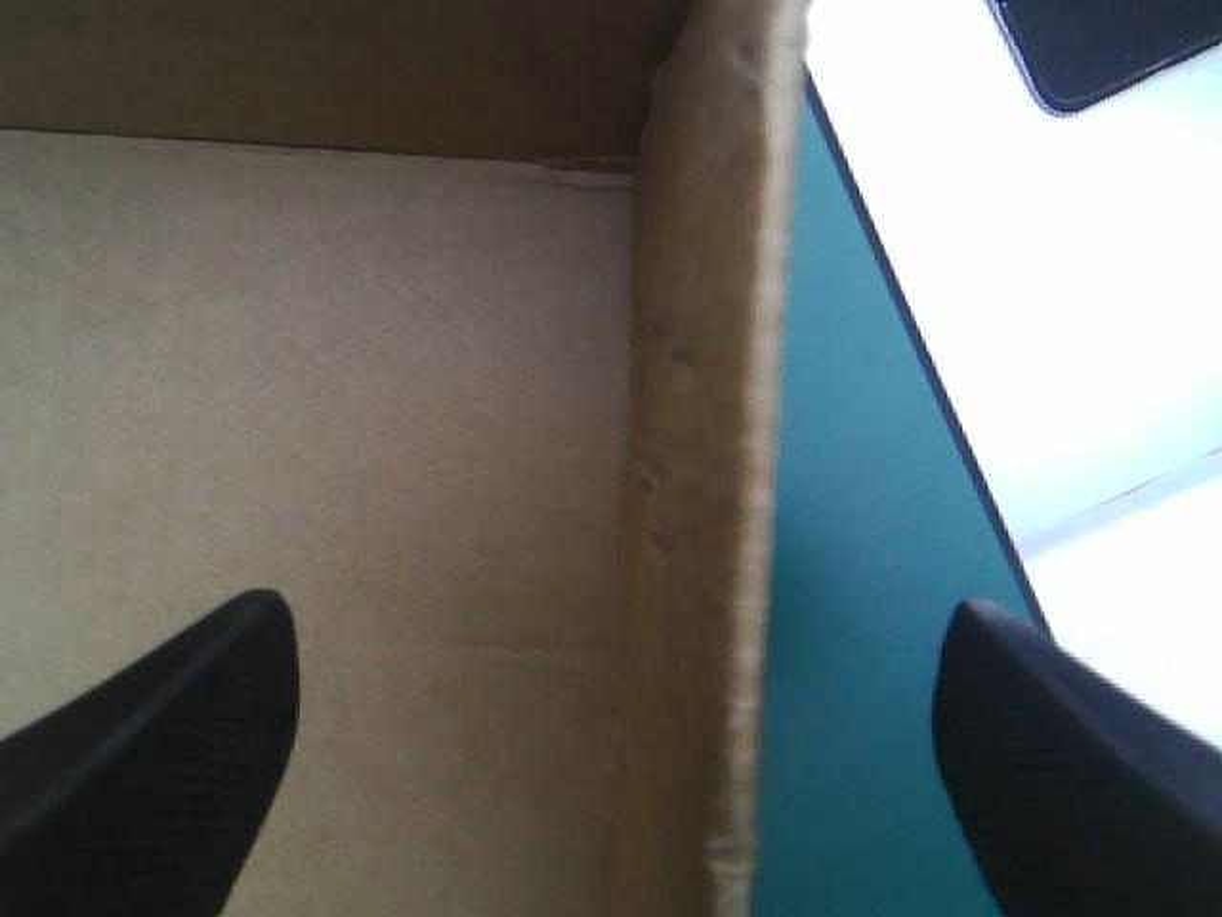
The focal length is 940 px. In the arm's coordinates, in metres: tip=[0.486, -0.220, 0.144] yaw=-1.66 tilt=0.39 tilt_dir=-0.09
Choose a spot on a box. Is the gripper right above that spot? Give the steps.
Box: pixel (346, 383)
Where the gripper would land: (612, 582)
Error right in the picture ~ -0.055 m
Error up in the picture ~ 0.039 m
Picture right, in the arm's axes = (cos(yaw), sin(yaw)) = (cos(-1.66), sin(-1.66)) = (-0.089, -0.996)
Picture up, in the arm's axes = (-sin(yaw), cos(yaw)) = (0.996, -0.089)
Move = error right * picture right + error up * picture up = -0.055 * (-0.089, -0.996) + 0.039 * (0.996, -0.089) = (0.044, 0.051) m
New position = tip + move = (0.486, -0.220) + (0.044, 0.051) = (0.530, -0.169) m
Length of the move = sqrt(0.044**2 + 0.051**2) = 0.067 m
Lined up (within 0.02 m)? 0.067 >= 0.02, so no
